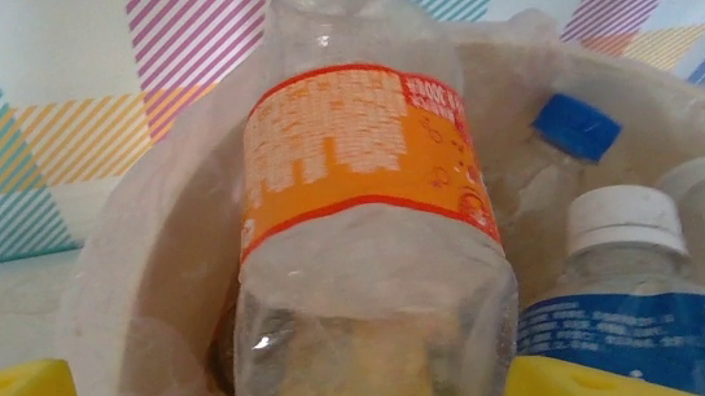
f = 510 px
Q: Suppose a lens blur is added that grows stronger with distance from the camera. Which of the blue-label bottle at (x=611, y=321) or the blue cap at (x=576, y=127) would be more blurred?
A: the blue cap
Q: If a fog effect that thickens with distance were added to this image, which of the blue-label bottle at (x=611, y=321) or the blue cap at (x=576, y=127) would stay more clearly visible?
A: the blue-label bottle
